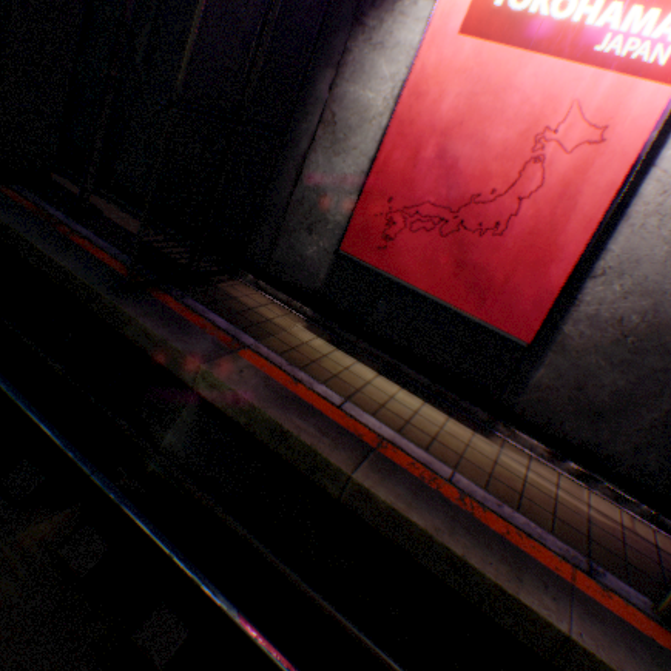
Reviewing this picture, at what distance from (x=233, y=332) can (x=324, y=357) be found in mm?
1304

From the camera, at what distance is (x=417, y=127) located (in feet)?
19.6

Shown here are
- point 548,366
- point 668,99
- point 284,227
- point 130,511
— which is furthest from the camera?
point 284,227

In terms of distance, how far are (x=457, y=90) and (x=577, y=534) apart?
498 cm

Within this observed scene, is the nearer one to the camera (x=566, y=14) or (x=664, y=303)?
(x=566, y=14)

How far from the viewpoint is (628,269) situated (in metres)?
6.03

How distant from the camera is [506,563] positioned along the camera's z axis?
4.78 metres

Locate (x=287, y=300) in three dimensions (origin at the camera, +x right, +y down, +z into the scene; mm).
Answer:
(-799, -595, 7938)

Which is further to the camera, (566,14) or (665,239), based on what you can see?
(665,239)

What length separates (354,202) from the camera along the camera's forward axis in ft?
23.8

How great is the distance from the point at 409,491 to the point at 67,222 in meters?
6.50

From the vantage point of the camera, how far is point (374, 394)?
6526 millimetres

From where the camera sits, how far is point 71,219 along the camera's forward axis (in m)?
7.66

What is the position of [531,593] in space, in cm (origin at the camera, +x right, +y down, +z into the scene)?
(158, 209, 460)

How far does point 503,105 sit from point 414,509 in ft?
14.4

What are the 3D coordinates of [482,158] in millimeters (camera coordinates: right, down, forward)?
(1691, -2089, 5767)

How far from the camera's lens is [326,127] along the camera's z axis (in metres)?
7.20

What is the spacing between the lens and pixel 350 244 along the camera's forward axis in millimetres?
6694

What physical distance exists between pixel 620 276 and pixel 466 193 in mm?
1998

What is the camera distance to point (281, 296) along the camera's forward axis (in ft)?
26.2

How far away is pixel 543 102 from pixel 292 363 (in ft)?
13.7

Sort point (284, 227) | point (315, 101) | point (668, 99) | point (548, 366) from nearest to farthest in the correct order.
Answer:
point (668, 99), point (548, 366), point (315, 101), point (284, 227)

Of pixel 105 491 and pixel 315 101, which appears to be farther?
pixel 315 101
